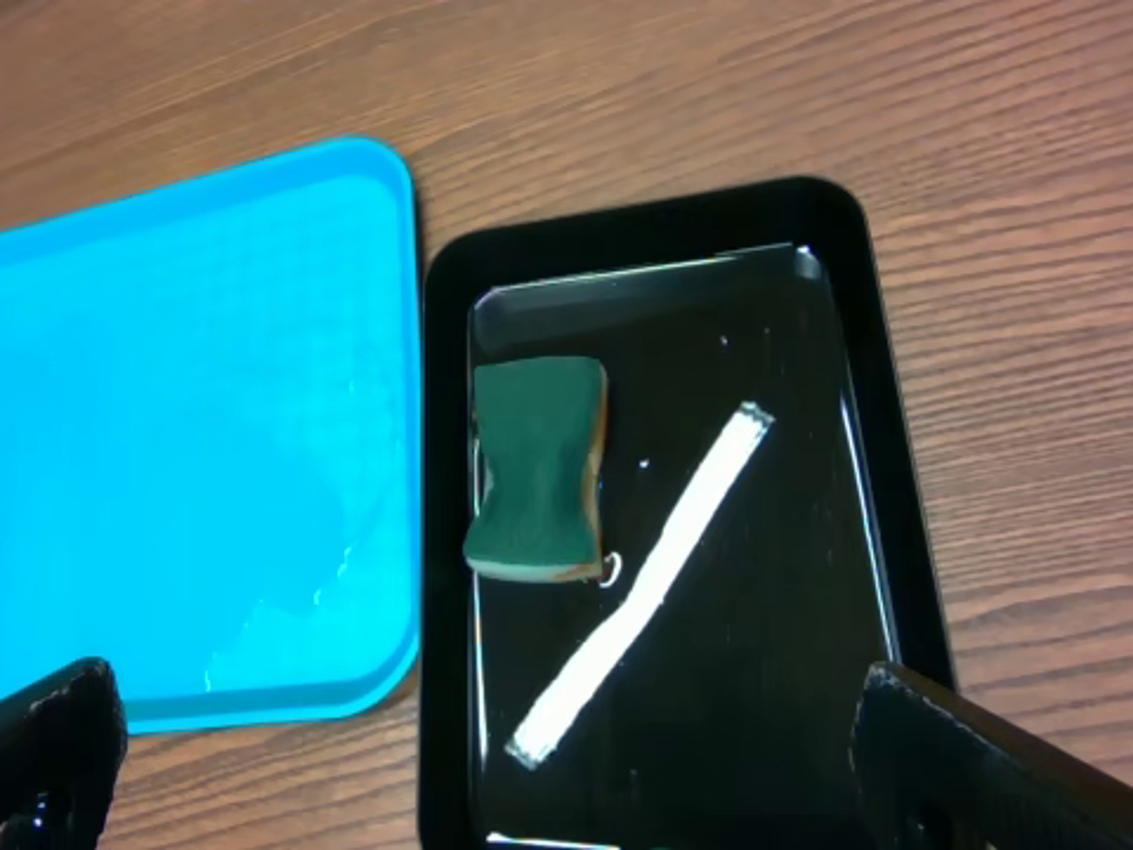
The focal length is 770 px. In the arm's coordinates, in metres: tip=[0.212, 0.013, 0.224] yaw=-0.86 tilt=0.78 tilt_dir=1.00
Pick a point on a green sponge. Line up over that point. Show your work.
Green sponge: pixel (536, 463)
Going straight down, the gripper lands at: (639, 679)
Gap right in the picture ≈ -0.036 m
Gap up in the picture ≈ 0.085 m
Picture right, in the arm's axes = (cos(yaw), sin(yaw)) = (cos(-0.86), sin(-0.86)) = (0.652, -0.758)
Picture up, in the arm's axes = (-sin(yaw), cos(yaw)) = (0.758, 0.652)
Move = gap right * picture right + gap up * picture up = -0.036 * (0.652, -0.758) + 0.085 * (0.758, 0.652) = (0.041, 0.083) m
Goal = tip + move = (0.212, 0.013) + (0.041, 0.083) = (0.253, 0.096) m
Length of the move = sqrt(0.041^2 + 0.083^2) = 0.093 m
Lined up already (within 0.02 m)? 0.093 >= 0.02, so no
